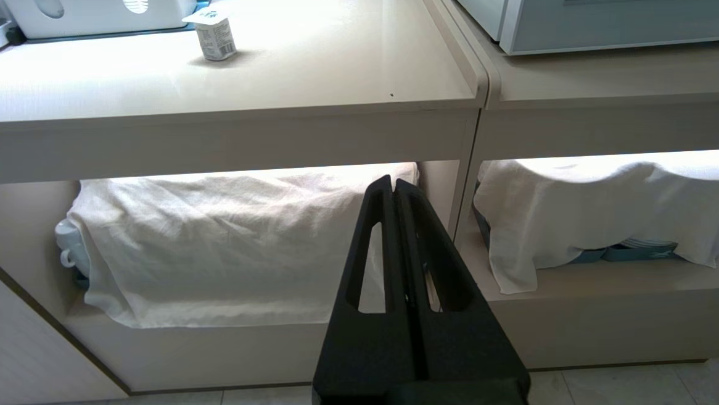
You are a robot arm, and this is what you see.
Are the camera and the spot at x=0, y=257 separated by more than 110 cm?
No.
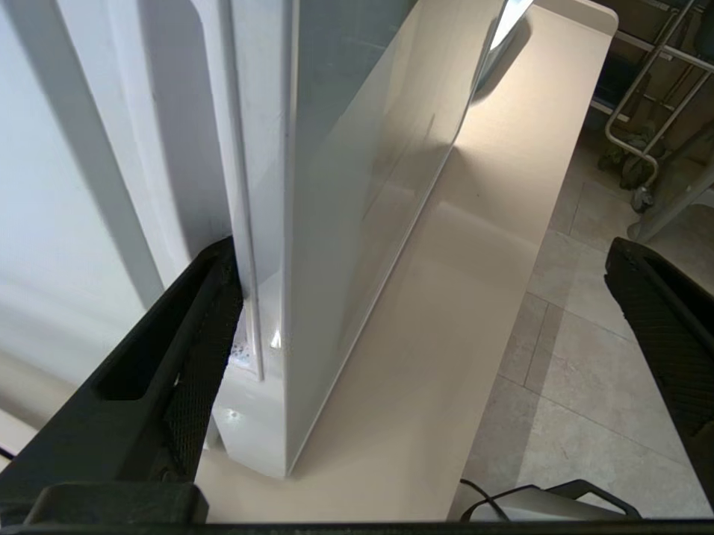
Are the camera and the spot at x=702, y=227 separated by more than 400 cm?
No.
